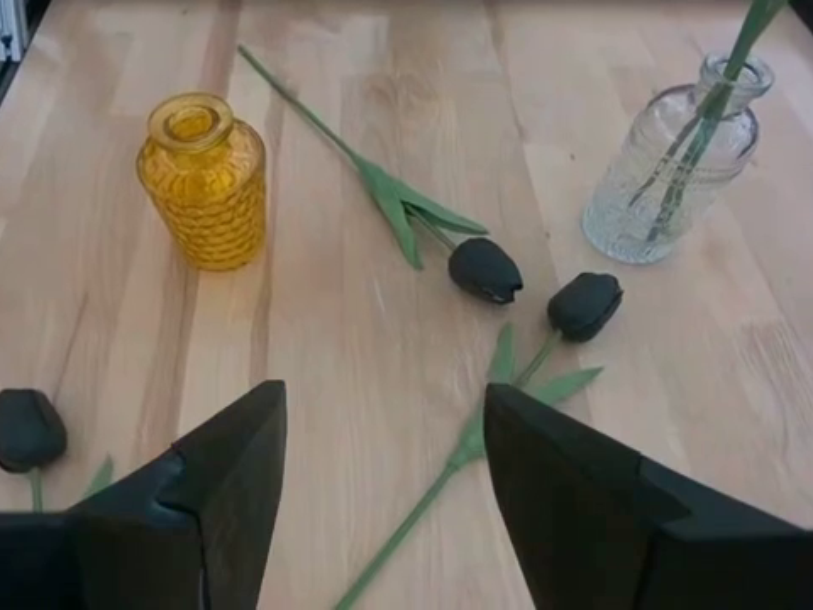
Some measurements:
A lid slides in horizontally and hides the green stem at (36, 473) only after hiding the tulip stem at (439, 234). From which side of the image does it enter: right or left?

right

If someone at the camera is told to take the leftmost of the two, which do they pick, the green stem at (36, 473) or the tulip stem at (439, 234)?

the green stem

Calling sorted(objects, key=lambda o: o.y) on pixel coordinates with y pointing down, which is last, the green stem at (36, 473) or the tulip stem at (439, 234)?

the green stem

